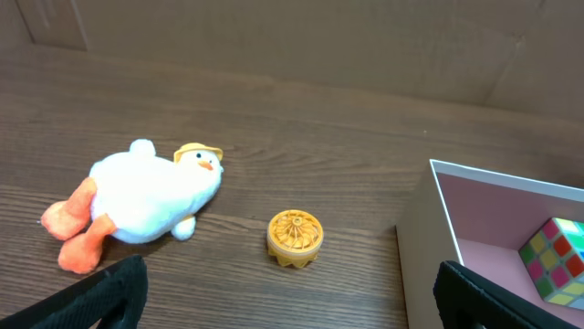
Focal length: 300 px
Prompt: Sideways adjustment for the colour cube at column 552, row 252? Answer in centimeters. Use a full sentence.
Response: The lateral move that lines the hand up with the colour cube at column 552, row 252 is 24 cm to the right.

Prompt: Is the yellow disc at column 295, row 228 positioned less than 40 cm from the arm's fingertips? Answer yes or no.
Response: yes

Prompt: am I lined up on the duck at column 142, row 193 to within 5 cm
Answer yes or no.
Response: no

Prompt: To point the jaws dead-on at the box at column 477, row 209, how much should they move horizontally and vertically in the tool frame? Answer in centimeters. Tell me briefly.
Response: It's 18 cm to the right and 9 cm down.

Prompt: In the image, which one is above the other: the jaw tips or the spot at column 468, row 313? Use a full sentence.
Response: In the image, the jaw tips are above the spot at column 468, row 313.

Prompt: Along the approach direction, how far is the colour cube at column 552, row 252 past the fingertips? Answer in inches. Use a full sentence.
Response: Ignoring sideways offset, the colour cube at column 552, row 252 is ahead of the fingertips along the gripper's pointing direction by 5 in.

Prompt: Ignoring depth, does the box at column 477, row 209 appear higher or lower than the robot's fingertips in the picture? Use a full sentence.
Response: In the picture, the box at column 477, row 209 appears higher than the robot's fingertips.

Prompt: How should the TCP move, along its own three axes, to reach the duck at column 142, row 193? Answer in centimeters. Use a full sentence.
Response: It's 12 cm to the left, 5 cm down and 13 cm forward in the gripper's frame.

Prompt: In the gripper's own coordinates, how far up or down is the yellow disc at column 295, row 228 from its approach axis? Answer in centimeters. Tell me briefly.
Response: It's 10 cm down.

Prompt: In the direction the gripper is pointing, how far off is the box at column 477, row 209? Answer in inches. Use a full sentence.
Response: In the gripper's forward direction, the gap from the tips to the box at column 477, row 209 measures 7 in.

